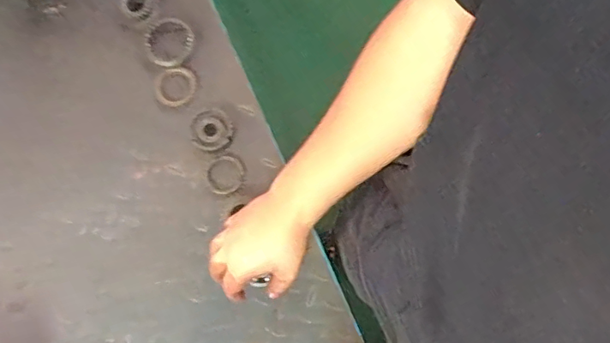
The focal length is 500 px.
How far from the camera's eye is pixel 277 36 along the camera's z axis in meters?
0.59

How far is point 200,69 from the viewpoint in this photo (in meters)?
0.69

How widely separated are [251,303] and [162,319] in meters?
0.11

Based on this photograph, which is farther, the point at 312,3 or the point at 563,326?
the point at 312,3

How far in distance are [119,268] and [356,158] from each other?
0.37 m

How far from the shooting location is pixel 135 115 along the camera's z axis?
687mm

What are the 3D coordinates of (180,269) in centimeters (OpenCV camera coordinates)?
(-15.8, 12.5, 63.9)

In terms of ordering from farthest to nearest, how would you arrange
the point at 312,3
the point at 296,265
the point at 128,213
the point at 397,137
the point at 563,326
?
the point at 128,213 > the point at 312,3 > the point at 296,265 > the point at 397,137 > the point at 563,326

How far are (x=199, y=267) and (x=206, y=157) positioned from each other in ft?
0.46

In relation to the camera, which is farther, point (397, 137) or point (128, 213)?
point (128, 213)

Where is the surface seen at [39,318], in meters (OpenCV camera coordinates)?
(-0.328, 0.182, 0.621)

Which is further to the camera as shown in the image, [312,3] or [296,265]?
[312,3]

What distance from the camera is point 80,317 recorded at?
2.052 ft

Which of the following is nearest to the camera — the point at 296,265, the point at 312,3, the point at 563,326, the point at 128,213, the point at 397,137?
the point at 563,326

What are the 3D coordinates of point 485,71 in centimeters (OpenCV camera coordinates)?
(9.5, -5.3, 26.6)

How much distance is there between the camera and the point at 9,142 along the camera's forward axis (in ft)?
2.24

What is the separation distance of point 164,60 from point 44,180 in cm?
22.6

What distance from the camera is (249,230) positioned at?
0.50m

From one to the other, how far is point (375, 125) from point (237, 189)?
0.909 ft

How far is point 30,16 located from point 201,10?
0.26 m

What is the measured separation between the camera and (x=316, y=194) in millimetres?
472

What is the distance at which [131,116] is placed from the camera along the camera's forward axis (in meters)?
0.69

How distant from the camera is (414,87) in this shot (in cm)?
39.3
